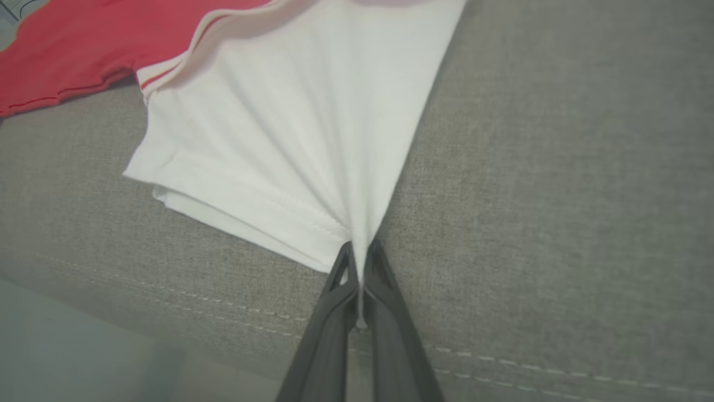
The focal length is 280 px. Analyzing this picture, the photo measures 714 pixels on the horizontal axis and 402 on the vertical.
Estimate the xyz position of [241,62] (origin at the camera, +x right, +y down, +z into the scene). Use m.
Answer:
(-0.050, -0.060, 0.120)

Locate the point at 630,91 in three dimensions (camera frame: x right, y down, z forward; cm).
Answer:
(8.0, -3.2, 7.7)

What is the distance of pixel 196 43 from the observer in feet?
0.399

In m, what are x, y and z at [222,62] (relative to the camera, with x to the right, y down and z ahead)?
(-0.060, -0.062, 0.123)

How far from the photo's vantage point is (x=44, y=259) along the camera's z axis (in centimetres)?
12.5

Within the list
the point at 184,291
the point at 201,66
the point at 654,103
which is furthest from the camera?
the point at 201,66

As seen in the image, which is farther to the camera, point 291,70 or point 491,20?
point 291,70

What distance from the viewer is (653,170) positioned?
73 millimetres

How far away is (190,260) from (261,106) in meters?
0.067

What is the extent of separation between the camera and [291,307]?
9.3 cm

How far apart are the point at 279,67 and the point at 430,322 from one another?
0.111 m

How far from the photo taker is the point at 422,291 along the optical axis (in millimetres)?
82

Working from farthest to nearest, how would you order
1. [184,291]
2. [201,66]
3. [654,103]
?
[201,66], [184,291], [654,103]

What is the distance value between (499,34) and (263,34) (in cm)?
9.5

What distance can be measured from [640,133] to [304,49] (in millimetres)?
118

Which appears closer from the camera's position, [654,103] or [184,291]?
[654,103]

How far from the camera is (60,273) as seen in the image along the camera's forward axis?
121mm

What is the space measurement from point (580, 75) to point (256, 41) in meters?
0.122

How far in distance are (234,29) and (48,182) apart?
13.1 centimetres

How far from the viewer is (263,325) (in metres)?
0.095

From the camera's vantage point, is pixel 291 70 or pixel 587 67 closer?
pixel 587 67

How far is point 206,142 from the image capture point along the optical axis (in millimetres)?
117

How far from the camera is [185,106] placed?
0.403ft
